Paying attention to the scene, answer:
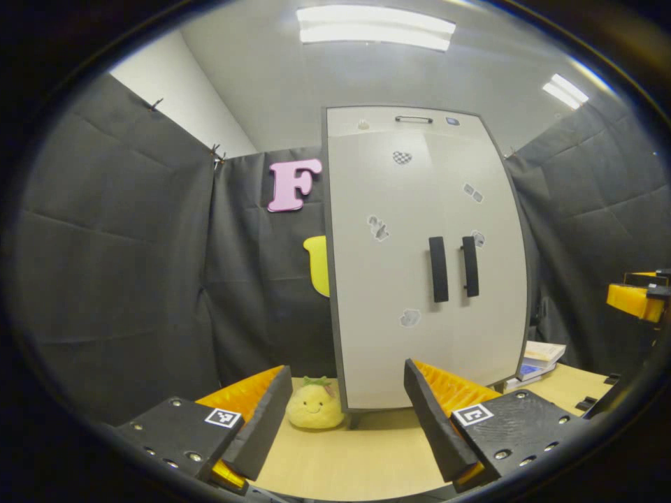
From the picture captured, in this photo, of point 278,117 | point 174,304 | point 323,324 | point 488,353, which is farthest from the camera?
point 278,117

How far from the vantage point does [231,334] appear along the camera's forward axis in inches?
37.57

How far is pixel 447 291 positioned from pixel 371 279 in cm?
17.3

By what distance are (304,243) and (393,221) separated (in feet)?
2.203

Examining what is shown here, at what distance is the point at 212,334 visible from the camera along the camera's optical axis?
924mm

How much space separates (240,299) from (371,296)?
773 mm

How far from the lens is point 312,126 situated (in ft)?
8.476

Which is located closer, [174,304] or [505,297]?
[505,297]

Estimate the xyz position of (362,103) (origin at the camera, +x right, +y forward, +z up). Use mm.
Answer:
(79, 577, 549)

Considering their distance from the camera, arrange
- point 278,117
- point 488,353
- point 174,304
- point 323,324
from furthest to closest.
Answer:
point 278,117 → point 323,324 → point 174,304 → point 488,353

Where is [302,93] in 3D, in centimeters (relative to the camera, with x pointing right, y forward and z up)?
(-41.2, 196.3, 208.8)

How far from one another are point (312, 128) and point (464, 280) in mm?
3032

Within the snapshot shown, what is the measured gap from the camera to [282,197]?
116.4 cm

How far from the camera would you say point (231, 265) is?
1039mm

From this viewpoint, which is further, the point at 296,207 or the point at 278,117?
the point at 278,117

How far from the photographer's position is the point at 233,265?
1041 millimetres

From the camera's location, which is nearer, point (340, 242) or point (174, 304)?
point (340, 242)

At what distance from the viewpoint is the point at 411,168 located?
510 millimetres

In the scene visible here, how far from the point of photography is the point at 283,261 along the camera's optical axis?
107.9 centimetres

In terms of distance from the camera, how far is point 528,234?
1.170 meters

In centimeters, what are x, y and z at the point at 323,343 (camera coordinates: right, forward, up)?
(-6.4, 100.0, -50.5)

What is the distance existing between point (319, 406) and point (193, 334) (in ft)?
2.116

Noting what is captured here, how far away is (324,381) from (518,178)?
6.404ft
